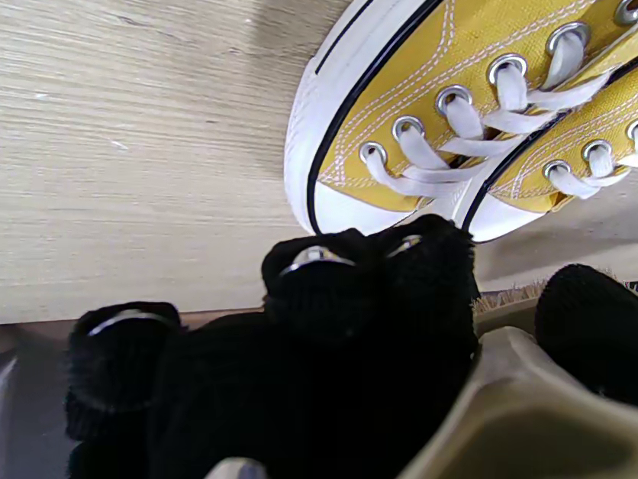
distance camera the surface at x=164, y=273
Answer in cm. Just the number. 31.0
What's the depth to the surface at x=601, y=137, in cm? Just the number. 17.2
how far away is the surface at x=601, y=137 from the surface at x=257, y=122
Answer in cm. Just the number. 14.7
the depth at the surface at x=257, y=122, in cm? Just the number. 19.0
